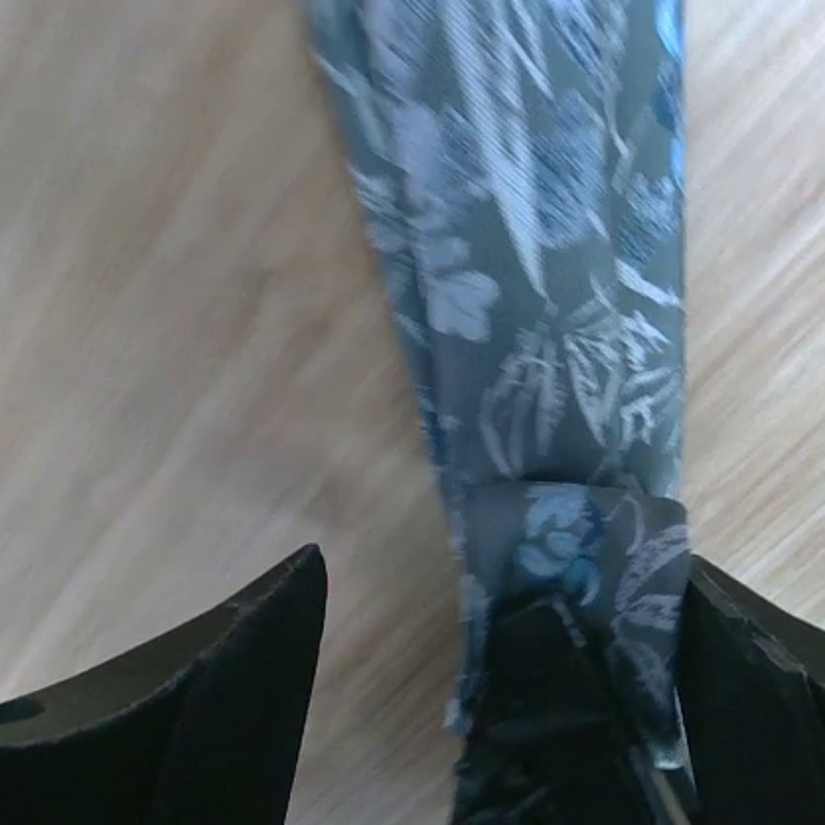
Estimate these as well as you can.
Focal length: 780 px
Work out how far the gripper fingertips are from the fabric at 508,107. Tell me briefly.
Approximately 7.9 centimetres.
